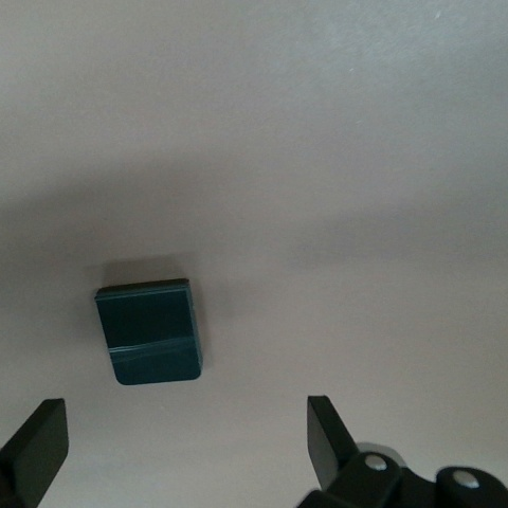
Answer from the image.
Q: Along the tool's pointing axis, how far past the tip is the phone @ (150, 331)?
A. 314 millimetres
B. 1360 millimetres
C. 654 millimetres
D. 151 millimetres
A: D
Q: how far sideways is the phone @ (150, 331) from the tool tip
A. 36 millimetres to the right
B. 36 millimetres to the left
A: B
